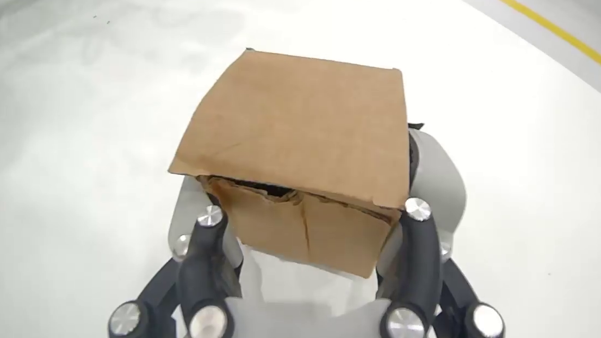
1. Could you tell me whether the brown carton would fit into a gap 3 centimetres wide? Write 1 for yes and 0 for no.
0
2. From this vantage point, how far off is the brown carton?
9.1 centimetres
